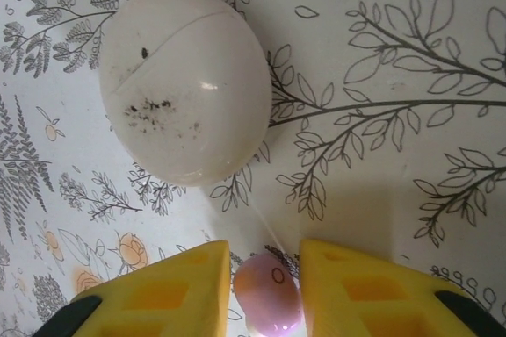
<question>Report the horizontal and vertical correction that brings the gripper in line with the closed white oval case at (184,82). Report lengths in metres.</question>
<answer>Approximately 0.02 m left and 0.05 m up.</answer>
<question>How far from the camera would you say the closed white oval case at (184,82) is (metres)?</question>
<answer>0.07 m from the camera.</answer>
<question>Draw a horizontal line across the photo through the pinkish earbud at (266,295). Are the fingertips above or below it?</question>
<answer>In the photo, the fingertips are above the pinkish earbud at (266,295).</answer>
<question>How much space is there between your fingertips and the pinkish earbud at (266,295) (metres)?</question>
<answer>The gap is 0.01 m.</answer>
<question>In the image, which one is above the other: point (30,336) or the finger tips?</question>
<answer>In the image, the finger tips are above point (30,336).</answer>
